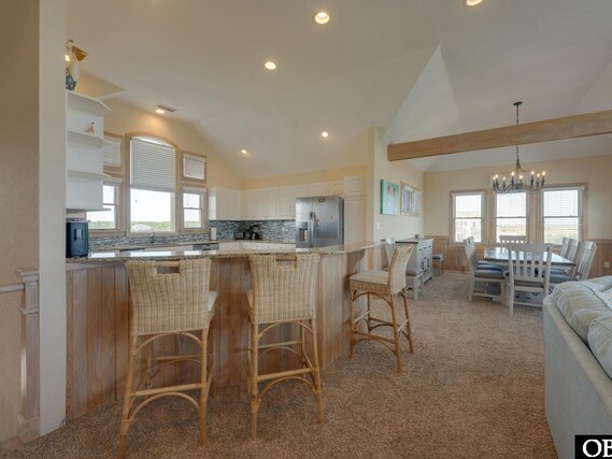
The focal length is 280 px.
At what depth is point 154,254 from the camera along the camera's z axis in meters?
1.98

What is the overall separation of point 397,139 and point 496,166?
10.8 feet

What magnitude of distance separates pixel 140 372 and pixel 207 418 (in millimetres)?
596

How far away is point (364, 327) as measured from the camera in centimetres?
311

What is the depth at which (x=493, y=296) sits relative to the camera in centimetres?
410

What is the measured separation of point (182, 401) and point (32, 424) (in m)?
0.77

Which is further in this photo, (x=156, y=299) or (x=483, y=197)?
(x=483, y=197)

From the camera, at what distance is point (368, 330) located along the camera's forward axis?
111 inches

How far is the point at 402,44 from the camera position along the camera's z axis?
125 inches

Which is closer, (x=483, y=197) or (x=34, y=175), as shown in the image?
(x=34, y=175)

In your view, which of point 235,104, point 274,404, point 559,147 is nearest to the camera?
point 274,404

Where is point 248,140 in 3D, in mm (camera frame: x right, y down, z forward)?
(-1122, -1765, 5509)

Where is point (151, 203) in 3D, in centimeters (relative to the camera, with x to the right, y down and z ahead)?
(-274, -46, 497)

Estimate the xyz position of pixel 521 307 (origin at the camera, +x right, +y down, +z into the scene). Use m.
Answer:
(3.14, 1.14, 4.00)

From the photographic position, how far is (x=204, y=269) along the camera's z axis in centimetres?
157

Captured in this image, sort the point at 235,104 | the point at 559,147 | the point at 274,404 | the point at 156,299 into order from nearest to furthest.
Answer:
1. the point at 156,299
2. the point at 274,404
3. the point at 235,104
4. the point at 559,147

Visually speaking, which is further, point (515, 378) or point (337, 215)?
point (337, 215)

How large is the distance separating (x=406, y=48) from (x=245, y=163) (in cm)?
391

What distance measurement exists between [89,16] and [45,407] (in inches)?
133

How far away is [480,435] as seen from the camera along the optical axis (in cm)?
156

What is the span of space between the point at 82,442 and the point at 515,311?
4.76 metres

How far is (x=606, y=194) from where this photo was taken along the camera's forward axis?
5.59 meters

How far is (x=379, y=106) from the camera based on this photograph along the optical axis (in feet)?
13.6
